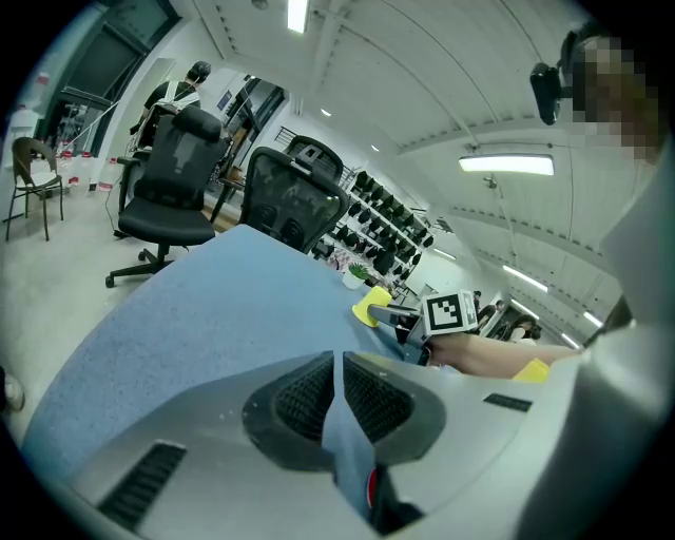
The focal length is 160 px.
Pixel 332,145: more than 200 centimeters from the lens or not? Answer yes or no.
yes
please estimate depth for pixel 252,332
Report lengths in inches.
6.4 inches
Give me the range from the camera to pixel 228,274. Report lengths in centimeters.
22.0 centimeters
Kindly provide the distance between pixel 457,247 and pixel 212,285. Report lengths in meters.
5.944 meters
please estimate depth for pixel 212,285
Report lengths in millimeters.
181 millimeters
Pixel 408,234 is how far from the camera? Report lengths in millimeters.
2847 millimeters
